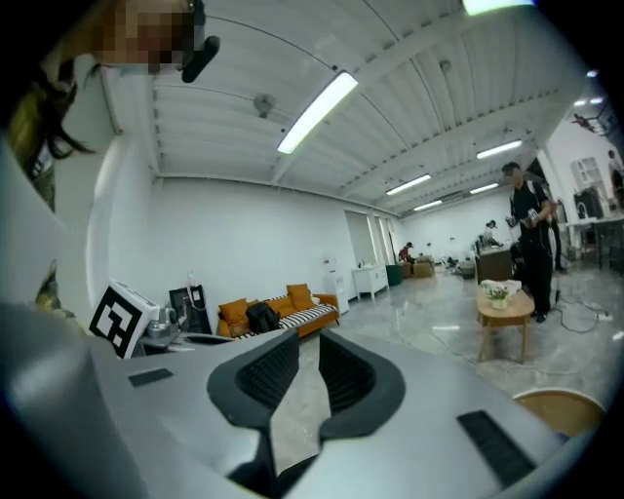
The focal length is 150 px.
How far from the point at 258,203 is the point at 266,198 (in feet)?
0.631

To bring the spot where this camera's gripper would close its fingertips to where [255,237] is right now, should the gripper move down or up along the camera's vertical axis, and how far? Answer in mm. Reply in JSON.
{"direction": "up", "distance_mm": 336}

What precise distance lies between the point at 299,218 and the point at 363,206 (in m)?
2.663

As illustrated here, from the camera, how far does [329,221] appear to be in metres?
3.317

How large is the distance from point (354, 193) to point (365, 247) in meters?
1.556

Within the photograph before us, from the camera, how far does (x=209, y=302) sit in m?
1.707

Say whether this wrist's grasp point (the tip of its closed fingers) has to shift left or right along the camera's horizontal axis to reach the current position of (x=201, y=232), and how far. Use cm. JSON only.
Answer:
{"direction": "left", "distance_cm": 154.2}

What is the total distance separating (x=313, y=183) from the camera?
9.964 feet

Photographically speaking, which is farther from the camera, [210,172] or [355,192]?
[355,192]

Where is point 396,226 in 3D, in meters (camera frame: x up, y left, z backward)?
(1.033, -3.093, -4.867)

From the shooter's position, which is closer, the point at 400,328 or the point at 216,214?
the point at 400,328

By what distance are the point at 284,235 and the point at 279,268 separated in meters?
0.598

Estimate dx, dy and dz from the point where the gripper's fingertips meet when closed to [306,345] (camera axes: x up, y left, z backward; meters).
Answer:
(-1.159, 0.055, -1.682)

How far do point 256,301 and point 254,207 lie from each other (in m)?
1.536

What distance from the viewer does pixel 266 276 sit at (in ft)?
7.427

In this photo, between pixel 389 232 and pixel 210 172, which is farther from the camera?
pixel 389 232

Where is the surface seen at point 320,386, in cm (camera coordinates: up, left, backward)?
(-113.3, -7.8, -101.6)

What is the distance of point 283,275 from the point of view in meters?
2.434

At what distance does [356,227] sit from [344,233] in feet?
2.090

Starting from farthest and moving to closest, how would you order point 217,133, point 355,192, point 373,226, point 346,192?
point 373,226 > point 355,192 > point 346,192 > point 217,133

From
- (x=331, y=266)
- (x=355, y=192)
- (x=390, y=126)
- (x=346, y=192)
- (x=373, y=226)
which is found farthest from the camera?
(x=373, y=226)

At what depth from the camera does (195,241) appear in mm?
1723

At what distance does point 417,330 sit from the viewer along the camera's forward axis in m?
1.465

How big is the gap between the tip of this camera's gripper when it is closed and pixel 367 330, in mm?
2173

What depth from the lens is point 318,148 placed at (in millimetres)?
2026

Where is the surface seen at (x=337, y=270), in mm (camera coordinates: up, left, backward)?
(-314, -536, -2924)

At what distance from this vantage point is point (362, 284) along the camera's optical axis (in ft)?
11.035
